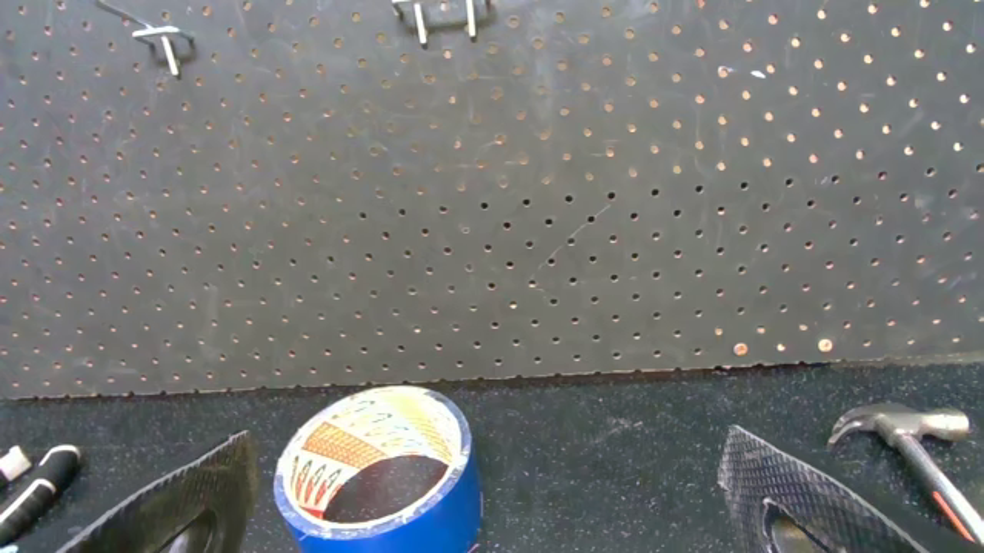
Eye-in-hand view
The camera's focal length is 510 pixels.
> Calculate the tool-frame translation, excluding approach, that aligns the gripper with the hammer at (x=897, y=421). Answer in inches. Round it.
Move the gripper 8 inches right and 5 inches down.
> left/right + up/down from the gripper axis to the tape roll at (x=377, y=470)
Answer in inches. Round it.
You'd move 3 inches left and 6 inches down.
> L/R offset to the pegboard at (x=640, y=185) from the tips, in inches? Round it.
Estimate: 3 inches right.
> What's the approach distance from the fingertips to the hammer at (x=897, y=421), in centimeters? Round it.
About 13 centimeters, forward only.
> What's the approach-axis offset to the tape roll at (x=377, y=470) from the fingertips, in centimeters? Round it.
Approx. 13 centimeters.
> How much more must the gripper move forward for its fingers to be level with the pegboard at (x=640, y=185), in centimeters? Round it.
Looks like 22 centimeters.
